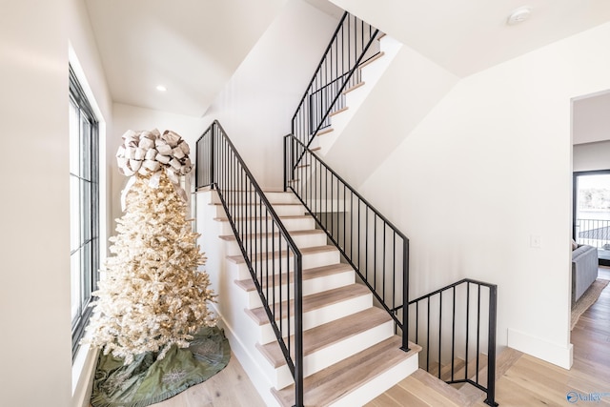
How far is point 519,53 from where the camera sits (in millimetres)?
2373

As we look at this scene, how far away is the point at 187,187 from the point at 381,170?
2920 millimetres

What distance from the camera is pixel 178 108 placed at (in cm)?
364

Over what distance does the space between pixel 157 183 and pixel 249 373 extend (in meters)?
1.86

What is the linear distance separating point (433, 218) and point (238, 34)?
2.86m

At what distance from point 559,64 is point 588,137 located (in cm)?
417

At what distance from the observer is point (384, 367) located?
197 centimetres

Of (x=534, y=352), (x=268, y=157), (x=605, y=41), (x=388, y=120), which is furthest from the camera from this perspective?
(x=268, y=157)

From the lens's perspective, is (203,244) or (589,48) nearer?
(589,48)

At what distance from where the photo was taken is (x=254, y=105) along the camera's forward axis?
4.50m

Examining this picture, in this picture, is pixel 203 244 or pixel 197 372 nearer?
pixel 197 372

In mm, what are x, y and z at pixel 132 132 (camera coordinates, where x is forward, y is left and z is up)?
(2518, 1700, 693)

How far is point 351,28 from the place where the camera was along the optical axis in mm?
5641

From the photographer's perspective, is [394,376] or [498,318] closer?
[394,376]

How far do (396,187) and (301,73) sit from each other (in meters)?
3.02

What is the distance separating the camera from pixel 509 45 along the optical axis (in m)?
2.23

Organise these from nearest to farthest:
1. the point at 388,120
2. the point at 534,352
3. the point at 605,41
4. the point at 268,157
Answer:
1. the point at 605,41
2. the point at 534,352
3. the point at 388,120
4. the point at 268,157

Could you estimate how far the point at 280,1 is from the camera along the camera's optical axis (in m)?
1.91

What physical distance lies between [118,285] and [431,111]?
3.69 metres

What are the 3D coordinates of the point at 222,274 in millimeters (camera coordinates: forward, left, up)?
(2754, 886, -758)

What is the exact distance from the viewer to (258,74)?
14.8 ft

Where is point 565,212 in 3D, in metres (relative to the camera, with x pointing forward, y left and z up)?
(2.19, -2.23, -0.07)

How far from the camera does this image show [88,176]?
2.44 metres
